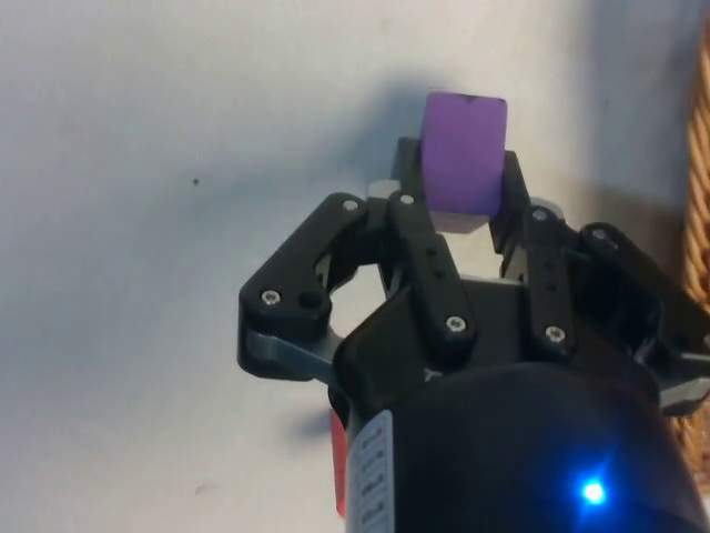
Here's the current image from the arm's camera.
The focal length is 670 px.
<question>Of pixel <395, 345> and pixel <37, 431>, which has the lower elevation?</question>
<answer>pixel <37, 431></answer>
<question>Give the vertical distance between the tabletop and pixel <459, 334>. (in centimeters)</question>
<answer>15.0</answer>
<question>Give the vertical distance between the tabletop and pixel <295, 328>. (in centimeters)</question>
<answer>13.7</answer>
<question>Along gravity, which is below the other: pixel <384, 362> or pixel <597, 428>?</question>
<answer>pixel <384, 362></answer>
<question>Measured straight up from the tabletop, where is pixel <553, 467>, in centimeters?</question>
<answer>18.7</answer>
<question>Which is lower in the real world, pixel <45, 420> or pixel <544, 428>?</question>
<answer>pixel <45, 420></answer>
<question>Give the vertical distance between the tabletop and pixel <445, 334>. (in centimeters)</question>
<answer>15.0</answer>
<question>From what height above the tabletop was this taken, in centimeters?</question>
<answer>24.6</answer>
